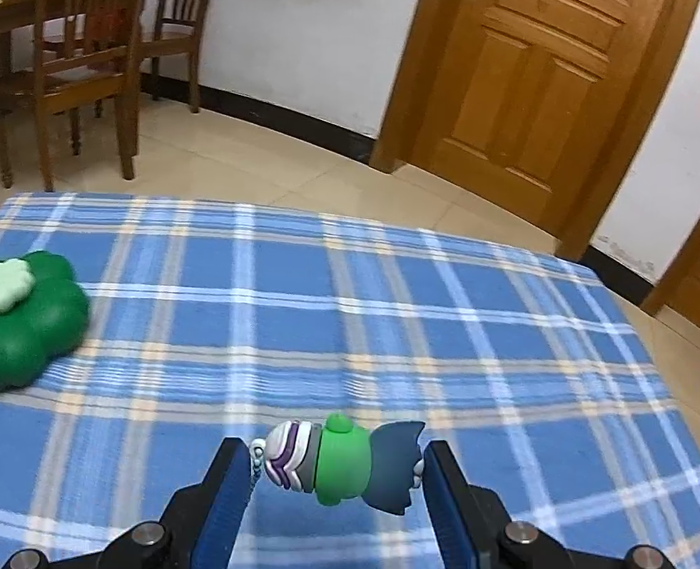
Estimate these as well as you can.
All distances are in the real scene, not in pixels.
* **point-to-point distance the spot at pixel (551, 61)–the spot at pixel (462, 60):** 38 cm
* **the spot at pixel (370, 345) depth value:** 25 cm
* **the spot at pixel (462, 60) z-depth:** 168 cm
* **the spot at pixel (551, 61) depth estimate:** 151 cm
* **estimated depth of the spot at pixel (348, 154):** 192 cm
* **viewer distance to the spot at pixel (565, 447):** 22 cm
